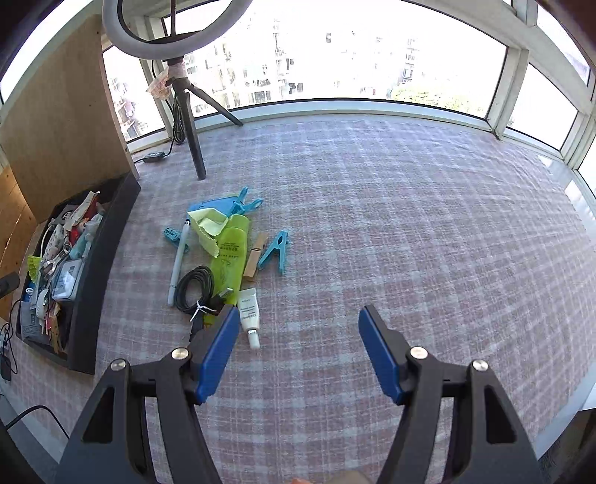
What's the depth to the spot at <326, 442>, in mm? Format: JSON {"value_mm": 159}
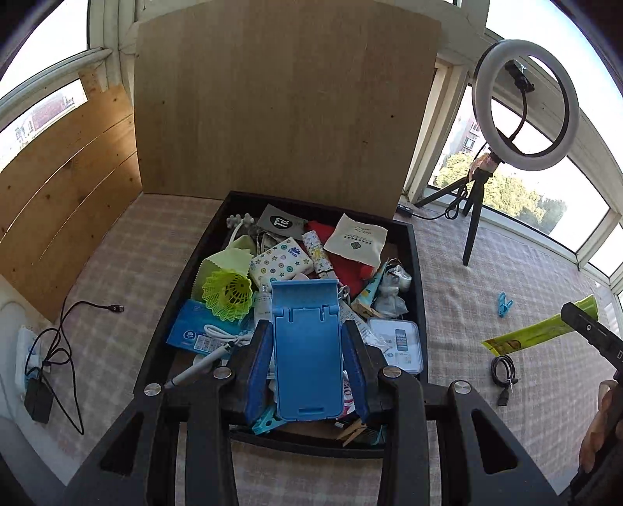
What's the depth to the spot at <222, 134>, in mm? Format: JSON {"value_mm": 355}
